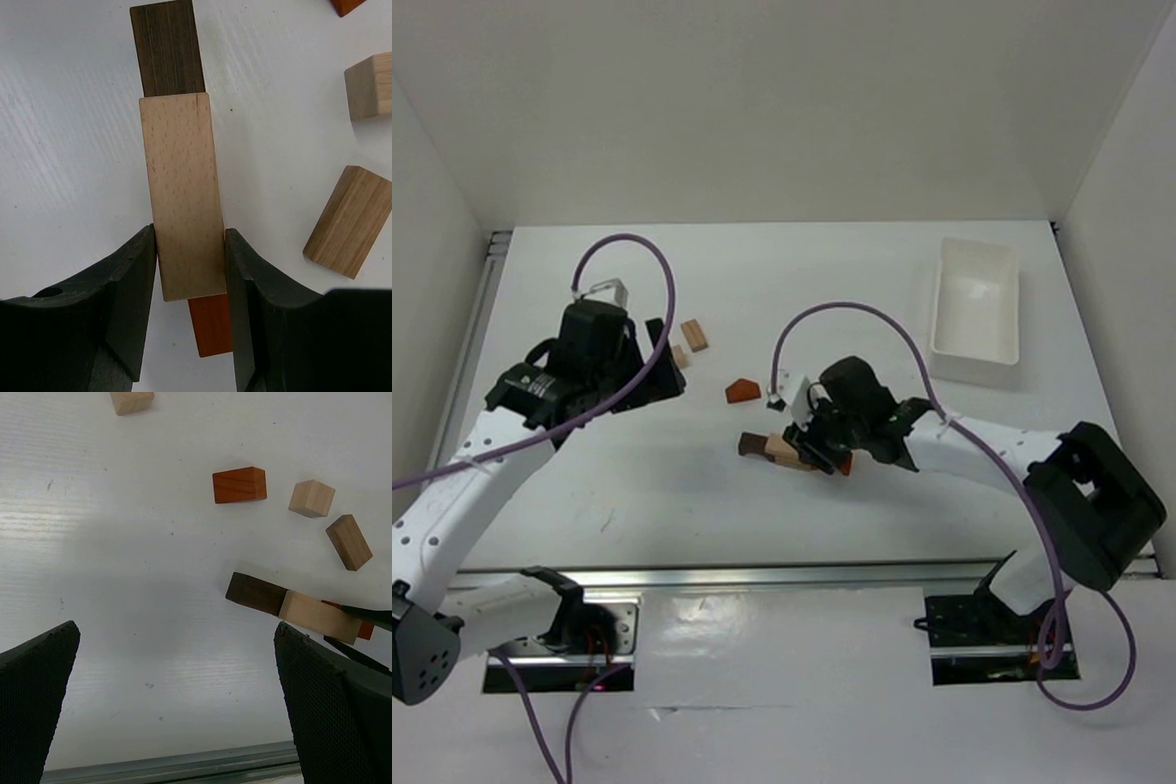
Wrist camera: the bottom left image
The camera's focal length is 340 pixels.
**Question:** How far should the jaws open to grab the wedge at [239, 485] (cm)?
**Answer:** 3.1

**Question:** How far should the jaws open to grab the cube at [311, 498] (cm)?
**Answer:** 4.0

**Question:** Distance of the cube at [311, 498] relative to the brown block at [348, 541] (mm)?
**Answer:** 78

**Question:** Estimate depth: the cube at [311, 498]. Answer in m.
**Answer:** 0.336

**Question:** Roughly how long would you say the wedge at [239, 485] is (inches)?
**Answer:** 2.0

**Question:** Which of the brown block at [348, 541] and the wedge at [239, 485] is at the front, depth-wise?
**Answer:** wedge

